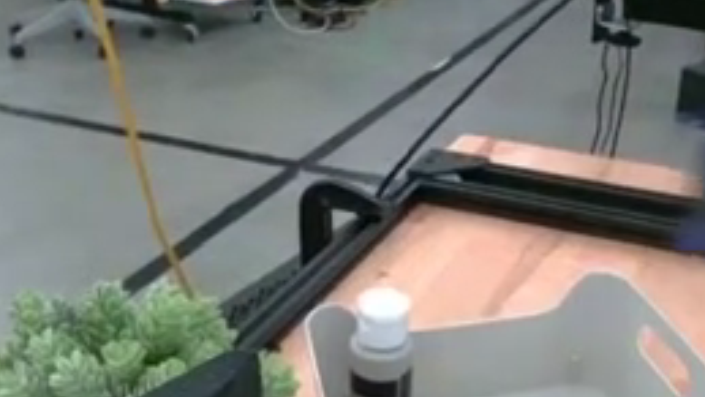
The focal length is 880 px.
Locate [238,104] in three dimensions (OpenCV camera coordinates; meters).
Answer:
(-0.431, -0.362, 3.519)

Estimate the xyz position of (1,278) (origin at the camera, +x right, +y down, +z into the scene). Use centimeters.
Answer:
(-88.4, 20.7, 235.8)

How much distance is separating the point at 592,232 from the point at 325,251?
22.9 cm

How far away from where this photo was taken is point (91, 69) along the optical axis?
395.3 cm

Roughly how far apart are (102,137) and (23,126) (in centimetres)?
33.1

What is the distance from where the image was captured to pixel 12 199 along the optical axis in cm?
278.1

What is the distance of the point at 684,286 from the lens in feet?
2.153

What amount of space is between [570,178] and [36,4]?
467.4cm

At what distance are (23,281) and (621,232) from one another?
193.9cm

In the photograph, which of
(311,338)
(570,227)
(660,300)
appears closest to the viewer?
(311,338)

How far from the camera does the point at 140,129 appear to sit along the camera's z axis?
3.314 meters

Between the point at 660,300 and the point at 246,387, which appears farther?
the point at 660,300

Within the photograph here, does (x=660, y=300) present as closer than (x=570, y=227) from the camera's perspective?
Yes

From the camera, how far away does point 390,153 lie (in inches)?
121.08

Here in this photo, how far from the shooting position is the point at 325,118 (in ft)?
11.118

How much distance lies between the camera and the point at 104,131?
3.290 m

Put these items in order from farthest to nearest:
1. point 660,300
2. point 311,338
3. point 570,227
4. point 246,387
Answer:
point 570,227 > point 660,300 > point 311,338 > point 246,387

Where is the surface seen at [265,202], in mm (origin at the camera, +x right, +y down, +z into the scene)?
(-257, 14, 2755)

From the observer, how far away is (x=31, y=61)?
158.68 inches

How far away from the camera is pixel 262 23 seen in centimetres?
459.3

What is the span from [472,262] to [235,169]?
2.344m

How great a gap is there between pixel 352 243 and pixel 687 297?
0.261 m
